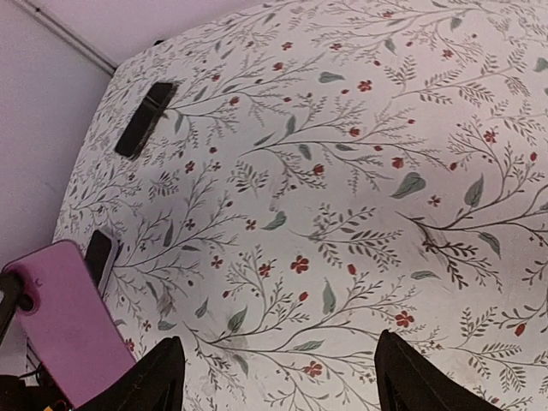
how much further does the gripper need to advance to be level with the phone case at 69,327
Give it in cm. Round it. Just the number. 5
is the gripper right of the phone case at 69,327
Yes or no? Yes.
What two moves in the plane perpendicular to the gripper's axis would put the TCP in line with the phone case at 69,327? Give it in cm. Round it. left: 15 / down: 7
